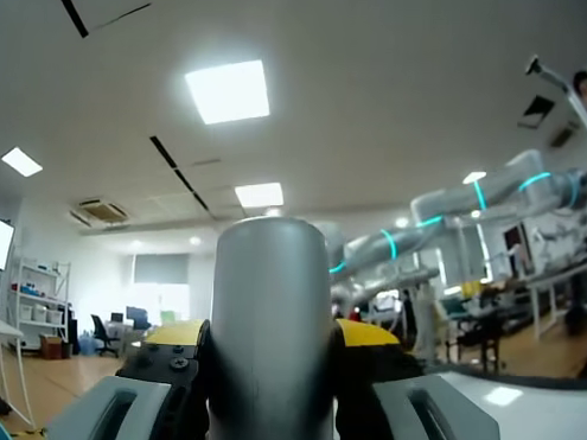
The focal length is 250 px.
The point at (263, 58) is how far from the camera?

155.5 centimetres

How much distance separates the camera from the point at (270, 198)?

361.4 centimetres

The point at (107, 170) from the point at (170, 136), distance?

109.5 centimetres

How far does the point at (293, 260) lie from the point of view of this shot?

8.7 centimetres

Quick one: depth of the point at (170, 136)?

216.1 centimetres

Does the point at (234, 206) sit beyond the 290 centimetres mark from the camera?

yes

